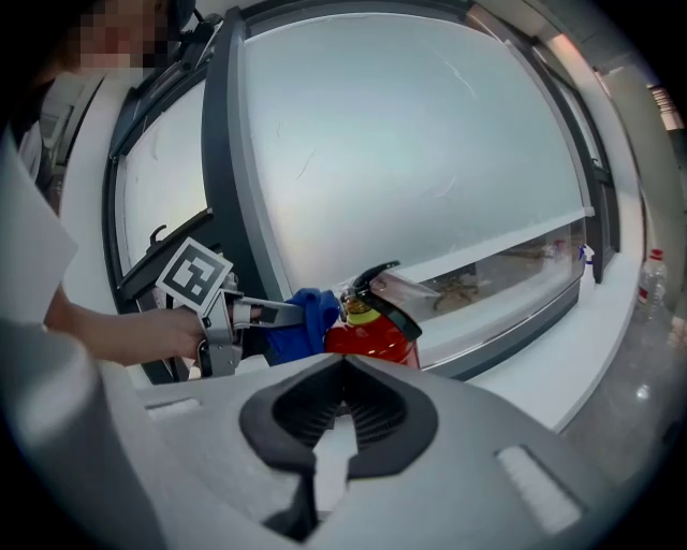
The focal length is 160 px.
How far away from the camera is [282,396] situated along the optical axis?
56mm

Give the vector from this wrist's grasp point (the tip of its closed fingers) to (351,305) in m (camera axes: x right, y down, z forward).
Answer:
(0.014, -0.014, 0.091)

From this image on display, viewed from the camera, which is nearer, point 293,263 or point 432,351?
point 293,263

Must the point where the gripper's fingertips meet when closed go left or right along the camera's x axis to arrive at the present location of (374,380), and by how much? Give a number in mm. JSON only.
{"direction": "right", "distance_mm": 22}

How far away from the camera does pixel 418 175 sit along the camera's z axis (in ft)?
1.22

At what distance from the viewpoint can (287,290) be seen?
0.42 metres

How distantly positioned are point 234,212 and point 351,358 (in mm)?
352

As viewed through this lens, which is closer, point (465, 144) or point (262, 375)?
point (262, 375)

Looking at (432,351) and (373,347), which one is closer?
(373,347)

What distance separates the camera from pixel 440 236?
0.40 metres

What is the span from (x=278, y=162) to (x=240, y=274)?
1.038 feet

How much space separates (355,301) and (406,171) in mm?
383

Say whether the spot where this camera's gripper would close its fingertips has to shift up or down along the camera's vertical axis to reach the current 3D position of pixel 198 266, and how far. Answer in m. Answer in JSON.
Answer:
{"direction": "up", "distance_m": 0.060}

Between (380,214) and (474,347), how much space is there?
0.57 meters

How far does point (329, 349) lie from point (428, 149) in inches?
21.12

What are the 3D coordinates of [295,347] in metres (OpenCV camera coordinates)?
(-0.070, 0.103, 0.211)

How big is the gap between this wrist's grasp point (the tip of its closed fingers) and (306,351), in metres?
0.13

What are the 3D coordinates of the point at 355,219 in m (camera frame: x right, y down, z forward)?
(0.026, -0.138, 0.399)

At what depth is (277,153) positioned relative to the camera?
1.215 feet

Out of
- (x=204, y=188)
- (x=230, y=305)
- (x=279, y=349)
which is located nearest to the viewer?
(x=230, y=305)

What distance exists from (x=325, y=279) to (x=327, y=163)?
1.010 ft

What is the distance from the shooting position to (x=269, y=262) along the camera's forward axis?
363 mm

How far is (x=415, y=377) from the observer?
0.232 feet

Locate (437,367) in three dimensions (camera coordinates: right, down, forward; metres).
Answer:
(0.308, 0.315, 0.457)

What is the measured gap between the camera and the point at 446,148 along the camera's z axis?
0.35 m

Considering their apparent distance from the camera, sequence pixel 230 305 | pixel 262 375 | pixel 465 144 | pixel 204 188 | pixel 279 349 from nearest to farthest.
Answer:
pixel 262 375 < pixel 230 305 < pixel 279 349 < pixel 204 188 < pixel 465 144

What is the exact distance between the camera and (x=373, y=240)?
1.331 ft
